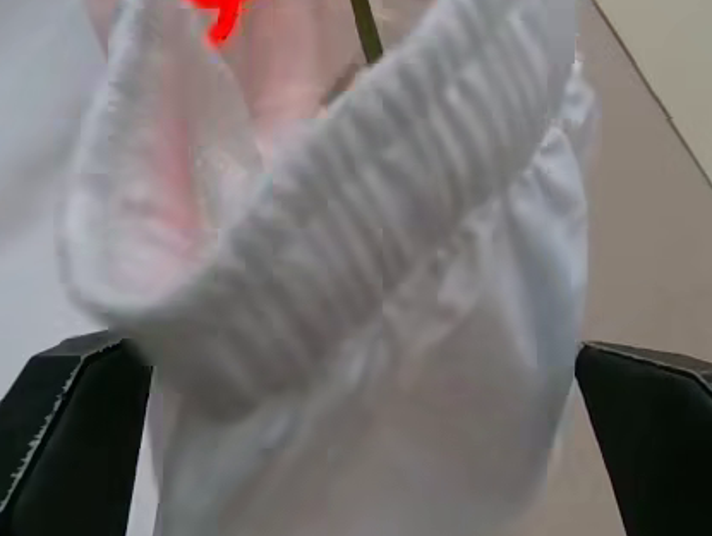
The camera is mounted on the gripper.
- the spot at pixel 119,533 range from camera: 7.3 centimeters
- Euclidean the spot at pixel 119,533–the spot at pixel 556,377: 5.8 centimeters
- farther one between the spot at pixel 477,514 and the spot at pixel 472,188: the spot at pixel 477,514
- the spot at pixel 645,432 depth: 8.1 centimeters
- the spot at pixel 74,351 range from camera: 7.3 centimeters
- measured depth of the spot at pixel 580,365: 9.1 centimeters
